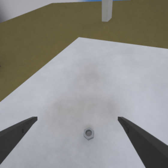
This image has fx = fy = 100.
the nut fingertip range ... 2 inches.
